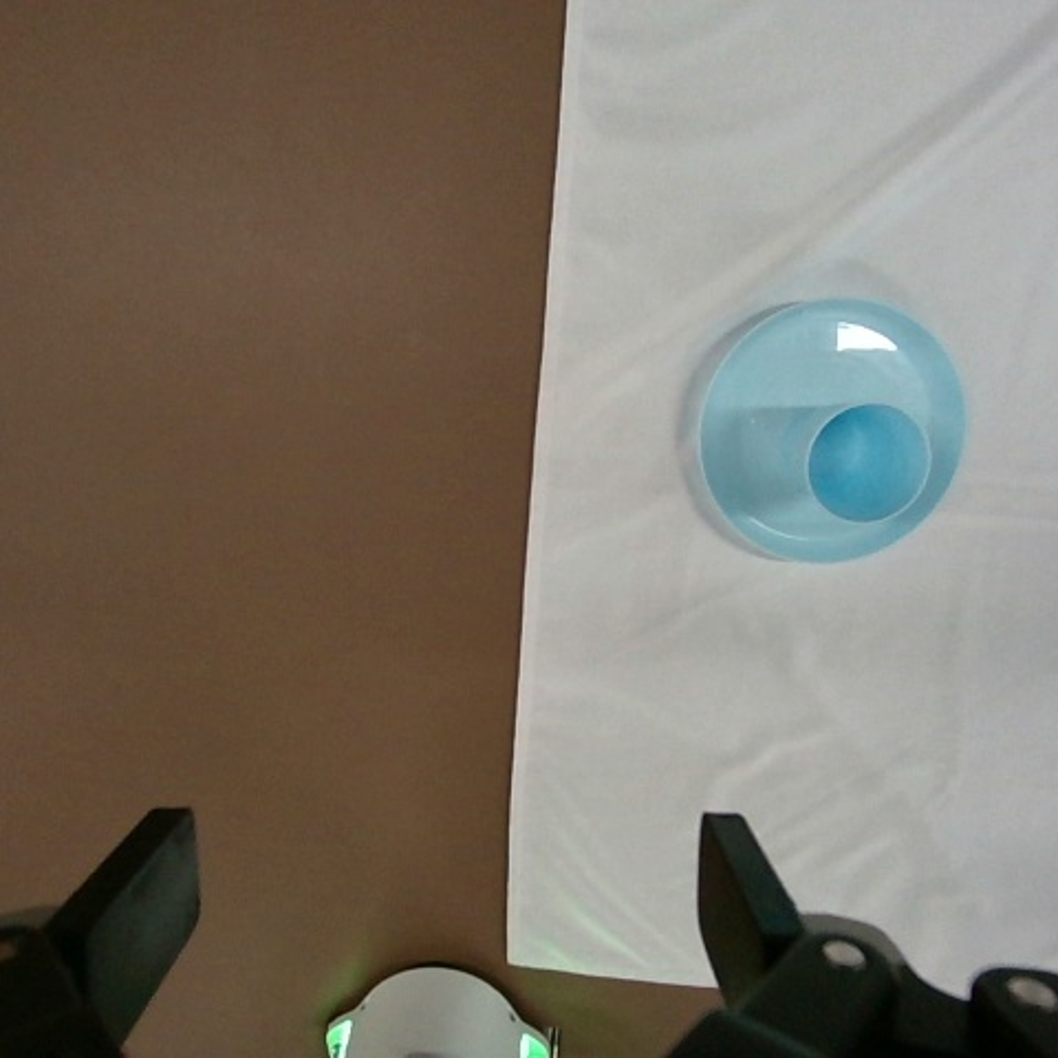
Question: need width of the cup seen at (862, 459)
Answer: Roughly 8.2cm

Question: At what distance from the camera does the plate seen at (867, 349) appear?
Answer: Roughly 58.9cm

Question: Between the plate seen at (867, 349) and the cup seen at (862, 459), what's the distance?
Answer: Roughly 7.6cm

